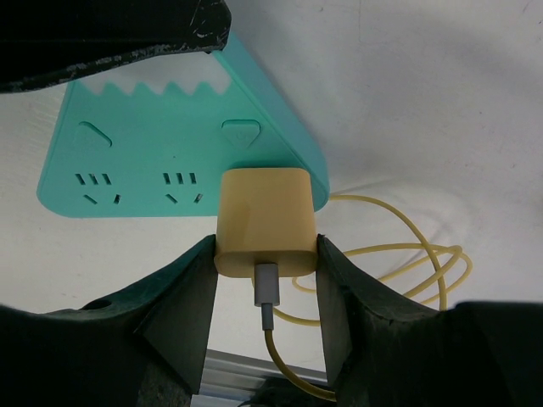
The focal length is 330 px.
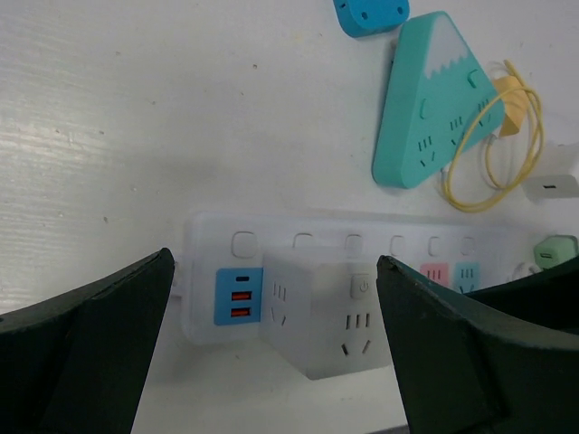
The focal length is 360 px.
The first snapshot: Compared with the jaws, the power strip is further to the left in the image.
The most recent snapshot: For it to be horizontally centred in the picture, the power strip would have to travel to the left.
